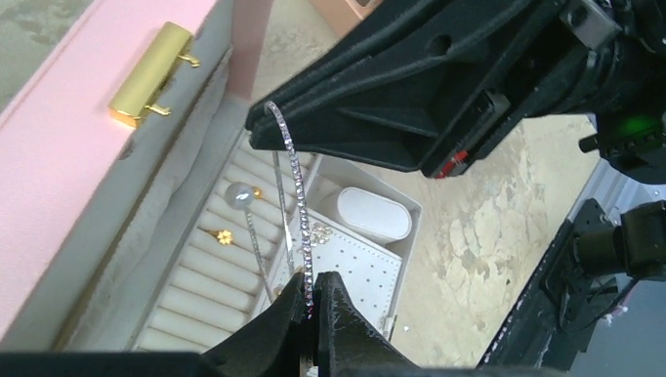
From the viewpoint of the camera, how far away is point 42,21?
0.34m

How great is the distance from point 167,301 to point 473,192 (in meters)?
0.39

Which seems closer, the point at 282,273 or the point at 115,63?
the point at 115,63

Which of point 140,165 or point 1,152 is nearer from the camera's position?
point 1,152

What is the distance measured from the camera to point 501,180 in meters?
0.56

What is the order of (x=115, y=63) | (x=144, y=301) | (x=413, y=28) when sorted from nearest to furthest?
(x=115, y=63) < (x=413, y=28) < (x=144, y=301)

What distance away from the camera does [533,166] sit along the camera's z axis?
59.6 cm

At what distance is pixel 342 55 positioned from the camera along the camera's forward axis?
166 mm

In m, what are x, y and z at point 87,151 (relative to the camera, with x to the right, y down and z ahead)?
(-0.060, -0.009, 0.104)

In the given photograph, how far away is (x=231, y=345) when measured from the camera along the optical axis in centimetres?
8.2

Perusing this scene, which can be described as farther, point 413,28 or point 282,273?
point 282,273

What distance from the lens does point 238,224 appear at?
30.0 centimetres

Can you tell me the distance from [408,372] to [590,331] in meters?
0.64

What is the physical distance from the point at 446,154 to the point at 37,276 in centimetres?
15.5

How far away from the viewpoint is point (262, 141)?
17.1 cm

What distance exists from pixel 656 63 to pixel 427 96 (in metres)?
0.13

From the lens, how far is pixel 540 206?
0.58 meters

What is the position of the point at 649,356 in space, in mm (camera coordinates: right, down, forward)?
(475, 252, 598)

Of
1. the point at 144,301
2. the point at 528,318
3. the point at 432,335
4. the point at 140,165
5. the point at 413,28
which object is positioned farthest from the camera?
the point at 528,318

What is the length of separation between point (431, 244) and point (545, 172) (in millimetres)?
259

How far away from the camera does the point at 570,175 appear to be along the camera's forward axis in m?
0.64

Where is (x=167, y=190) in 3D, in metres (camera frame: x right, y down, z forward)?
(-0.094, 0.002, 0.240)

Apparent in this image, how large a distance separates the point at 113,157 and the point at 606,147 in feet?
0.84
